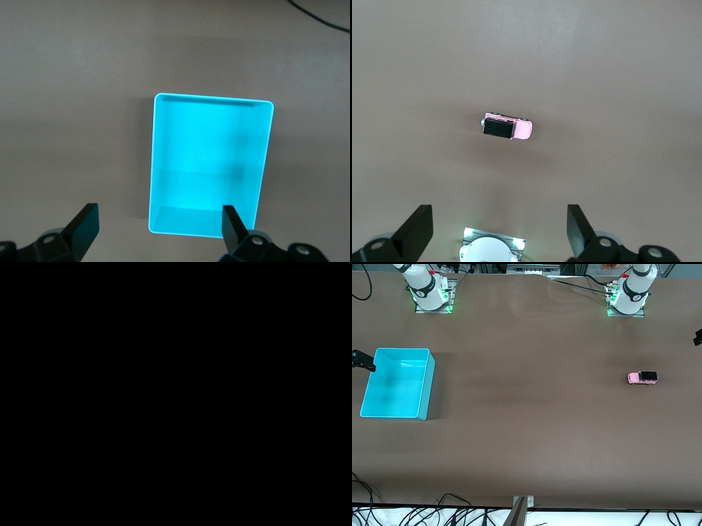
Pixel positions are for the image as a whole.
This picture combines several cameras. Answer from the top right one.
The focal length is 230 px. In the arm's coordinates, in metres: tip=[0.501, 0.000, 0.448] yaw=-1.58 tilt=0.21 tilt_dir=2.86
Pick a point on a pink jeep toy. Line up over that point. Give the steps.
Pink jeep toy: pixel (507, 127)
Going straight down, the gripper lands at: (520, 96)
Gap right in the picture ≈ -0.032 m
Gap up in the picture ≈ -0.067 m
Picture right, in the arm's axes = (cos(yaw), sin(yaw)) = (cos(-1.58), sin(-1.58)) = (-0.009, -1.000)
Picture up, in the arm's axes = (-sin(yaw), cos(yaw)) = (1.000, -0.009)
Move = gap right × picture right + gap up × picture up = -0.032 × (-0.009, -1.000) + (-0.067) × (1.000, -0.009) = (-0.067, 0.033) m
Target = tip + move = (0.501, 0.000) + (-0.067, 0.033) = (0.434, 0.033) m
Distance to move = √((-0.067)² + 0.033²) = 0.075 m
Lined up already (within 0.02 m)? 0.075 ≥ 0.02, so no
